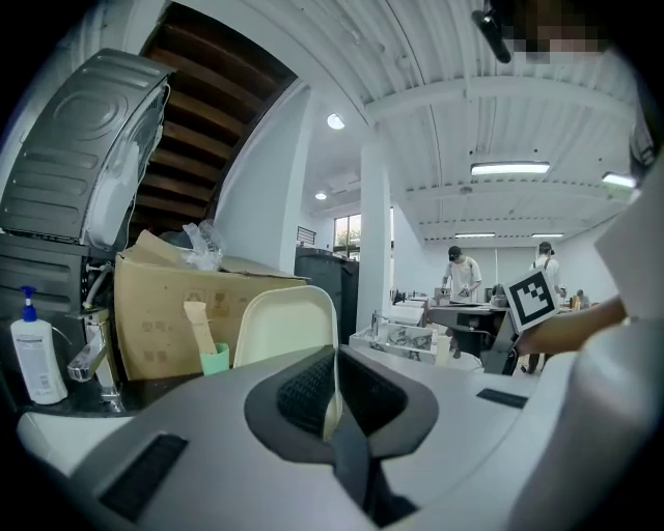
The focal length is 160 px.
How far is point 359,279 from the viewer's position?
142.3cm

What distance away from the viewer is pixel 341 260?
1.310m

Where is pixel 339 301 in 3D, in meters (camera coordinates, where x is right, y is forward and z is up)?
(0.054, 1.344, -0.298)

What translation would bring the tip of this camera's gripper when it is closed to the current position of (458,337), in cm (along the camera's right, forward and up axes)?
(20.5, 10.3, -6.7)

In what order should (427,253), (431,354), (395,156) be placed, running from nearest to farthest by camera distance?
(431,354), (395,156), (427,253)

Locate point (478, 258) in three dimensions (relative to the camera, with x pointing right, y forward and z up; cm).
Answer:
(461.9, 393.7, 26.8)

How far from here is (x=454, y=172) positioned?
1881 mm

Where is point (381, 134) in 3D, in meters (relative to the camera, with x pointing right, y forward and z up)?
(0.547, 1.441, 1.528)

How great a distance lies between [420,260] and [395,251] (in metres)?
0.887

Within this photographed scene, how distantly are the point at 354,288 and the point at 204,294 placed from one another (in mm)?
1383

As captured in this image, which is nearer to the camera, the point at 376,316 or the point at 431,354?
the point at 431,354

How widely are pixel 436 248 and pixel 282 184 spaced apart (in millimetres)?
5201

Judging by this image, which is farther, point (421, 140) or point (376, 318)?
point (421, 140)

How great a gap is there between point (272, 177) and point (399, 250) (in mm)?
4950

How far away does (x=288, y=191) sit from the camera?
779mm

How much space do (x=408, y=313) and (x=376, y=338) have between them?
86.3 centimetres

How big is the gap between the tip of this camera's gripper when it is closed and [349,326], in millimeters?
1422

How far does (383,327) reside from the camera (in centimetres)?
111.8

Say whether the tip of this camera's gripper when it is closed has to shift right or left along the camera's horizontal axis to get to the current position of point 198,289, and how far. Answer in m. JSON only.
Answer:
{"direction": "left", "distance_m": 0.312}

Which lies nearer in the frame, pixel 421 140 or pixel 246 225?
pixel 246 225

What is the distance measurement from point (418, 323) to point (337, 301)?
2.794 ft

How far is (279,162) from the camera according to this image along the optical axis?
89.6 centimetres

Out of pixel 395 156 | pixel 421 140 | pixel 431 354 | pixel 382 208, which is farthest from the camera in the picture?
pixel 395 156

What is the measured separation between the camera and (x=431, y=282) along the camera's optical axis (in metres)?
4.619

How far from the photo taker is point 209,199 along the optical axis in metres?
1.507

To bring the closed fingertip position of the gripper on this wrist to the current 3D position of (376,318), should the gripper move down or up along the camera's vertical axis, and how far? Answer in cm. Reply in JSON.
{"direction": "down", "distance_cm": 28.4}

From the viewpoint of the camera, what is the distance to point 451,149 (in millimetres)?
1497
